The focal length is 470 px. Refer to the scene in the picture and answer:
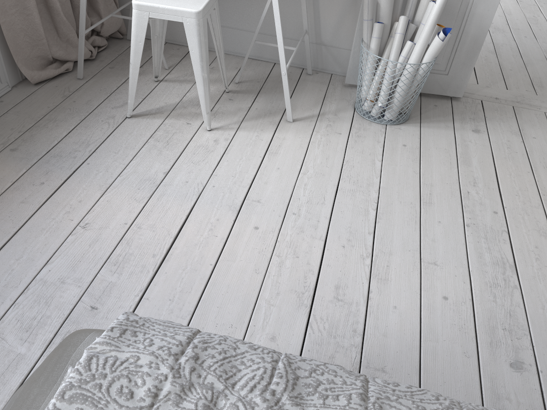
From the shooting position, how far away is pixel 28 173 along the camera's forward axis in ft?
6.16

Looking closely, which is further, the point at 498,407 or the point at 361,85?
the point at 361,85

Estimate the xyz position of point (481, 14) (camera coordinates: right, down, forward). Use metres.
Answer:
(1.04, -0.96, 2.37)

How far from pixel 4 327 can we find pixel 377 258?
47.4 inches

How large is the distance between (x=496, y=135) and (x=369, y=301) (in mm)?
1388

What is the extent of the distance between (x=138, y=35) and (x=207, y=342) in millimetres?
1643

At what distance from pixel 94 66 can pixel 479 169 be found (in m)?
2.07

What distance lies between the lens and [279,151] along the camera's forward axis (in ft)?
7.07

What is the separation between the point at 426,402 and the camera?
0.70m

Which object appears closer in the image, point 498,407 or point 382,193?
point 498,407

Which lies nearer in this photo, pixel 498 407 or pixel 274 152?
pixel 498 407

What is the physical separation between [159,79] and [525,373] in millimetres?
2140

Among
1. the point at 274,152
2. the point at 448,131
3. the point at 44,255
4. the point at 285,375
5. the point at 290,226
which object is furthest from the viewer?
the point at 448,131

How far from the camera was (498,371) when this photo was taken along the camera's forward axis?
1.40m

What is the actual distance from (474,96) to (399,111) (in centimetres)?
59

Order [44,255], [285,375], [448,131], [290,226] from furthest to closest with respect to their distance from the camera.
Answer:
[448,131], [290,226], [44,255], [285,375]

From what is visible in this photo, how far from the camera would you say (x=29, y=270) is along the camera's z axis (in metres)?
1.52

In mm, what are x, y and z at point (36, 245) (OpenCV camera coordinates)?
(-802, 137, 1604)

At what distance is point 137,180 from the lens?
75.2 inches

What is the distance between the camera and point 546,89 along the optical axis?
293 cm

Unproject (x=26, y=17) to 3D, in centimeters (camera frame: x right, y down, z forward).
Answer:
(-116, -88, 223)

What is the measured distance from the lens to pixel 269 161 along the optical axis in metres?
2.09

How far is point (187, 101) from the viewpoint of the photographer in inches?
95.1
